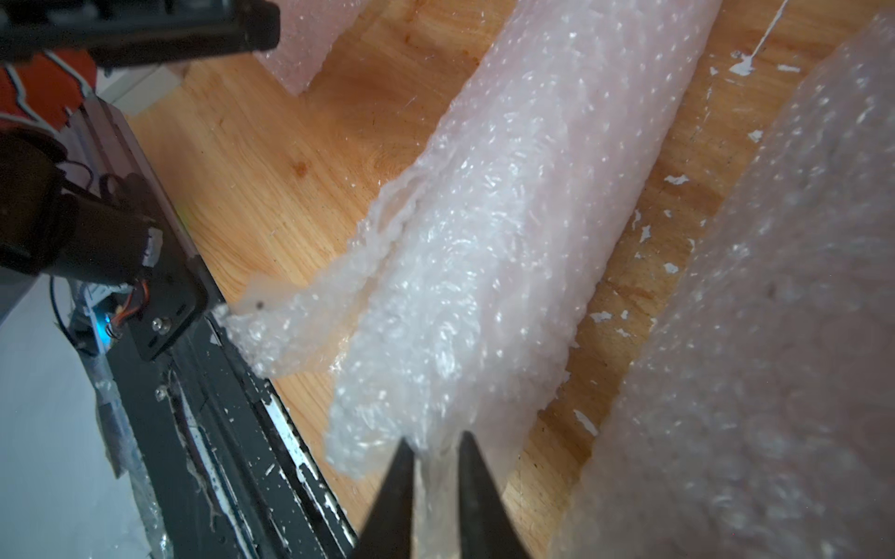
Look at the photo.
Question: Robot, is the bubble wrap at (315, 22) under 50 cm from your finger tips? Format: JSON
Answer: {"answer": true}

